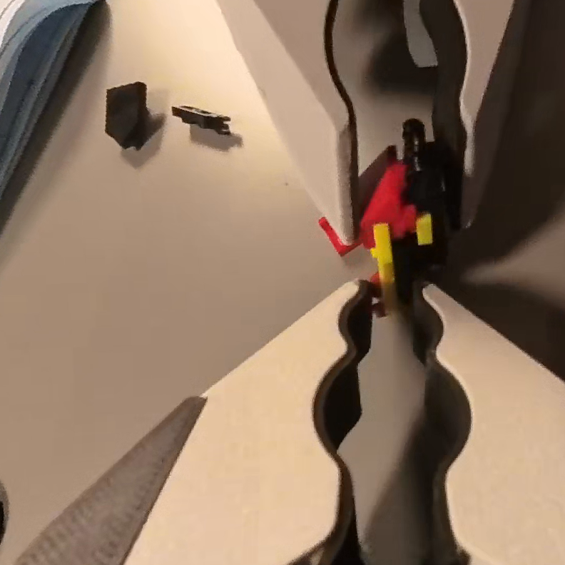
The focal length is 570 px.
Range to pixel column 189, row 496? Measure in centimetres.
About 7.9 centimetres.
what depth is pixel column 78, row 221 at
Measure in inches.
The camera is 8.9 inches from pixel column 78, row 221.
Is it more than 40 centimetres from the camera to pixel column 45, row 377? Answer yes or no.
No
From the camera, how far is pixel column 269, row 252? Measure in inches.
Approximately 7.2 inches.
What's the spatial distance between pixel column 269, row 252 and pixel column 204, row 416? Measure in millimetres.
Roughly 95 millimetres.
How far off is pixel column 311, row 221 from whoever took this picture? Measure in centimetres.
That's 18.1 centimetres.
